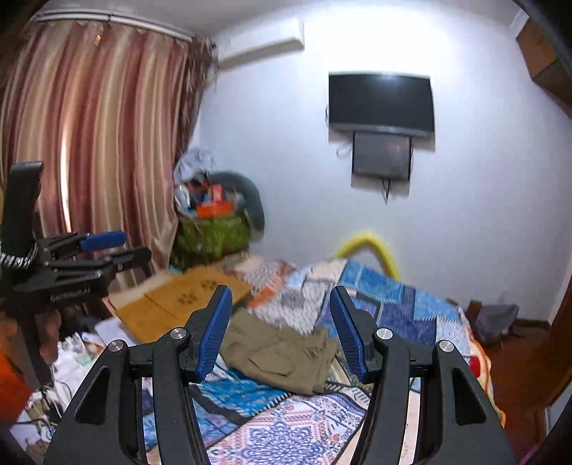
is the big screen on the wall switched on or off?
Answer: it looks switched off, since the screen is dark.
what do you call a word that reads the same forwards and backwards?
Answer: a palindrome
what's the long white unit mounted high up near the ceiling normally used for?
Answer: it's an air conditioner, used to cool the room.
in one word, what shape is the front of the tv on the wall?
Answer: rectangular
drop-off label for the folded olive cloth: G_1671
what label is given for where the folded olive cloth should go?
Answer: the label for the folded olive cloth is G_1671.
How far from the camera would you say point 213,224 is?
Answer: 154 centimeters
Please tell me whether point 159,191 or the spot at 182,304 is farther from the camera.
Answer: point 159,191
